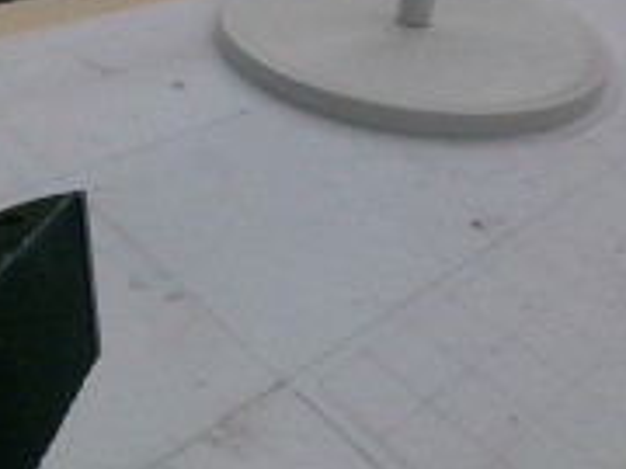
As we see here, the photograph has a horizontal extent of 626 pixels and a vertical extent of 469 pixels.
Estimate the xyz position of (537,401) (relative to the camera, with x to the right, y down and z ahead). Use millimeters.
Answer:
(62, 46, 213)

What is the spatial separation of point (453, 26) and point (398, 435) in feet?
0.90

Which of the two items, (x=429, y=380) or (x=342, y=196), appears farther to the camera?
(x=342, y=196)

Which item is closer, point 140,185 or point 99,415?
point 99,415

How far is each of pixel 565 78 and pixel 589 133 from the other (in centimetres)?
3.4

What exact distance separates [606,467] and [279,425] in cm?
8.4

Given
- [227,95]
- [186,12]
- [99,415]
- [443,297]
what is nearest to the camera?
[99,415]

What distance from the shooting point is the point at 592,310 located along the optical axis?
248 millimetres

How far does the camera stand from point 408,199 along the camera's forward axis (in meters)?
0.29

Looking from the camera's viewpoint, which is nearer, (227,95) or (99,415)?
(99,415)

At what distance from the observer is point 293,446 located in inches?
7.55

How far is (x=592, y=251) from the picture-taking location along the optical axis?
27.6 cm

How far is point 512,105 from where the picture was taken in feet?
1.11

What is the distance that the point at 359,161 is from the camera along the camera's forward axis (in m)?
0.31

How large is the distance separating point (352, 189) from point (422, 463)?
0.13m

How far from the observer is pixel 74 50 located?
14.80 inches

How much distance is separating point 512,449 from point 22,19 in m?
0.34

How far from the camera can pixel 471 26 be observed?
1.346ft

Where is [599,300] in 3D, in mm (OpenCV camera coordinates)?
(95, 22, 252)

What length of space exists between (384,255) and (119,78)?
17.0cm

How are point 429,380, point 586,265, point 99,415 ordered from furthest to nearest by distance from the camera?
point 586,265, point 429,380, point 99,415

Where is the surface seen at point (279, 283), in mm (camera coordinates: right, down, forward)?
(-11, 15, 245)

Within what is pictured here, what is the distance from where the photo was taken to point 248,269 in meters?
0.25
